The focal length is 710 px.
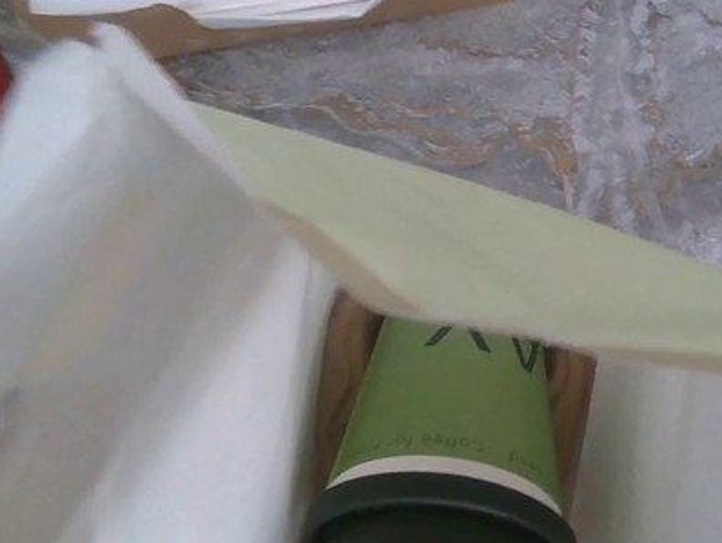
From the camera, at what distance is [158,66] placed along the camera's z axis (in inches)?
13.74

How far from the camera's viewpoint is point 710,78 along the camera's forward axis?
333mm

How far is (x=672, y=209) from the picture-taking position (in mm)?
330

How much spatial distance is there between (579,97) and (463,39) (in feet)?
0.201

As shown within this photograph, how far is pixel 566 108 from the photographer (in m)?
0.337

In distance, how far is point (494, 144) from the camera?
0.338m

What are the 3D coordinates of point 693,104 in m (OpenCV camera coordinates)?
(0.160, -0.081, 0.333)

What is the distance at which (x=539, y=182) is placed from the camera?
335 mm

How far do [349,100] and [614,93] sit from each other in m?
0.126

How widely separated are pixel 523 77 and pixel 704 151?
94 mm

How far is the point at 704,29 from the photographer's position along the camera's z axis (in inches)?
13.19

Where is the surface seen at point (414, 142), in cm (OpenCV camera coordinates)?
(2.6, -6.0, 34.0)

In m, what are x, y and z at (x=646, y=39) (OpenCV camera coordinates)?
(0.137, -0.111, 0.337)

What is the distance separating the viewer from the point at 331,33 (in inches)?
13.61

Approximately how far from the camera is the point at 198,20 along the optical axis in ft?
1.017
